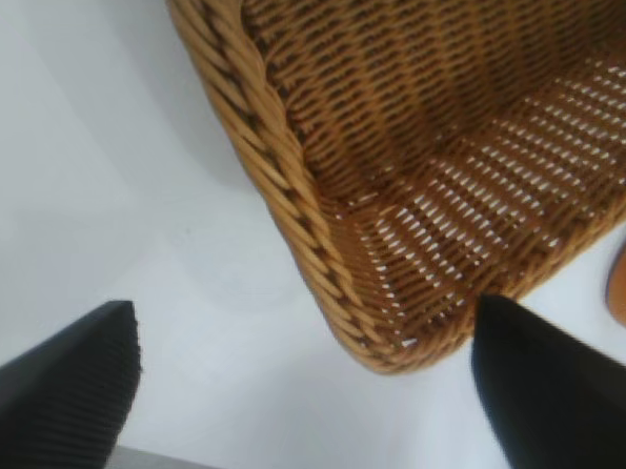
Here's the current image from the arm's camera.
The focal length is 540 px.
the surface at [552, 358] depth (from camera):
9.1cm
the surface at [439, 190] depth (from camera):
26.9cm
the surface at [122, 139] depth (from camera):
23.3cm
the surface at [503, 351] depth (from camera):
10.9cm
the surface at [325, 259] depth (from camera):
18.9cm
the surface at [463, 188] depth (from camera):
26.6cm
